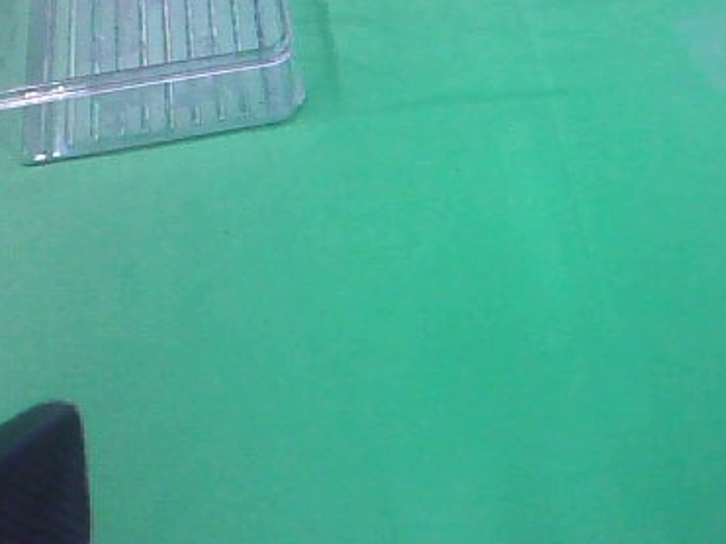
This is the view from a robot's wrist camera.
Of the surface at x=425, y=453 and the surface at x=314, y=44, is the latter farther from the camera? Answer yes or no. yes
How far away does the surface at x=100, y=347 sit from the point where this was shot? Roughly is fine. The surface at x=100, y=347 sits about 38cm away.
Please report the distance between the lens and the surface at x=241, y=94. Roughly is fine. 42cm, roughly.
